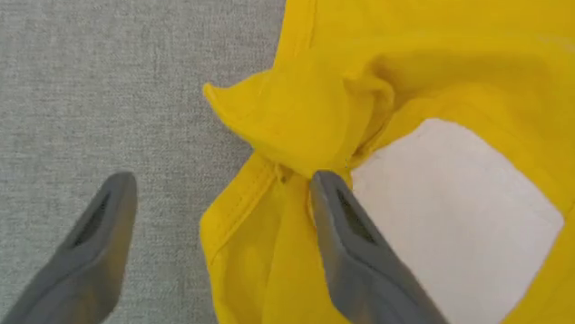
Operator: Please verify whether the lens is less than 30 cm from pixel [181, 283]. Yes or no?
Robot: yes
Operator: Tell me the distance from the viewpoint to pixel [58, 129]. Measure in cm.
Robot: 15.1 cm
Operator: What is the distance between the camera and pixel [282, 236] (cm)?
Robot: 13.4 cm
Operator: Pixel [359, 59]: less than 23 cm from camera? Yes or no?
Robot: yes
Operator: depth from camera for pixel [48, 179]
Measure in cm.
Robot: 14.6 cm
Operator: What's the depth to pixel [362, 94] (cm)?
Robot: 13.9 cm
